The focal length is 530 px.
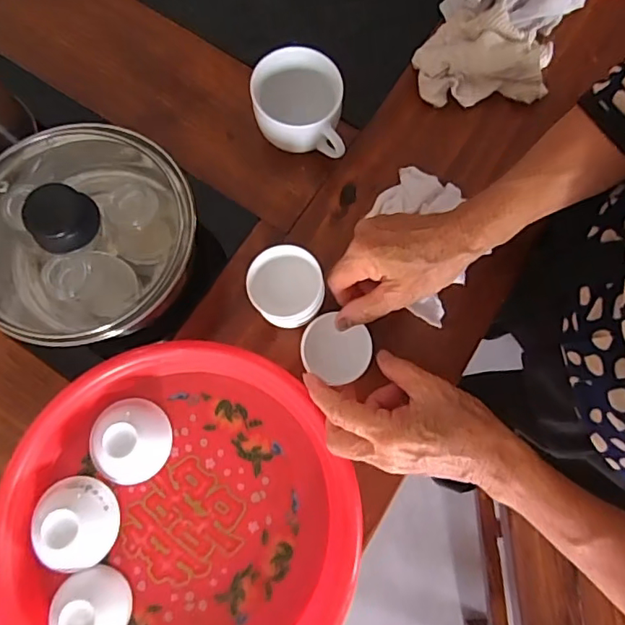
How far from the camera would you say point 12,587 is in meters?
0.40

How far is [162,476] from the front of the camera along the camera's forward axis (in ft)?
1.41

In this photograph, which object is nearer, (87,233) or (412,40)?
(87,233)

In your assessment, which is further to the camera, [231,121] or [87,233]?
[231,121]

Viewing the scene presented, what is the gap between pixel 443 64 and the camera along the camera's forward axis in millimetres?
453

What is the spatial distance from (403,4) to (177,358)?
424mm

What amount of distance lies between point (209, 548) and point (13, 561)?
0.14m

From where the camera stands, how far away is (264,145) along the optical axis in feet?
1.57

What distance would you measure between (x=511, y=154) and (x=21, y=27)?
0.49 m

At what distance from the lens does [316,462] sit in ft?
1.40

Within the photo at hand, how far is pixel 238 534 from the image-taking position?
421 millimetres

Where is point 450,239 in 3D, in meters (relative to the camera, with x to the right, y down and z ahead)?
(0.093, -0.051, 0.352)

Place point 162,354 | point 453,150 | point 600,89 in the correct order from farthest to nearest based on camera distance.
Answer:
point 453,150
point 162,354
point 600,89

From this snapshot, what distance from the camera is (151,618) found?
16.19 inches

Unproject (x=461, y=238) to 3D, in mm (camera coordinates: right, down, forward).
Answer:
(101, -52, 351)

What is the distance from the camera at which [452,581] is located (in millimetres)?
1109

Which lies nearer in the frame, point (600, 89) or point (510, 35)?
point (600, 89)

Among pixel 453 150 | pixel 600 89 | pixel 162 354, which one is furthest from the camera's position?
pixel 453 150

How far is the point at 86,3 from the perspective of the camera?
0.51m

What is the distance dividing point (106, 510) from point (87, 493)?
0.02m

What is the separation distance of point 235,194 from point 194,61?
0.15 metres

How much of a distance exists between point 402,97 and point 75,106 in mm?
312

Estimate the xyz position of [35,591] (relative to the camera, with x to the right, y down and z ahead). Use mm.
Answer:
(-194, 192, 402)
